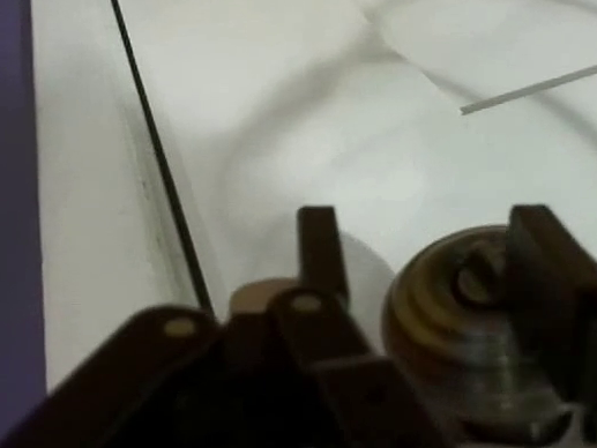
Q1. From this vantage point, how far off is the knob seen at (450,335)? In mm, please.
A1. 178 mm

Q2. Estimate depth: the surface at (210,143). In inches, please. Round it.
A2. 15 in

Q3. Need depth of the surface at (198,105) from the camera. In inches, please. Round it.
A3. 16 in

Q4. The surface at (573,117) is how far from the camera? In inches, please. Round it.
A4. 13 in

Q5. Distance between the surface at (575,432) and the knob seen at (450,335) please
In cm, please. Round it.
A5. 3 cm

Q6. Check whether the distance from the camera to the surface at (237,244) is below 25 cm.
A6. no

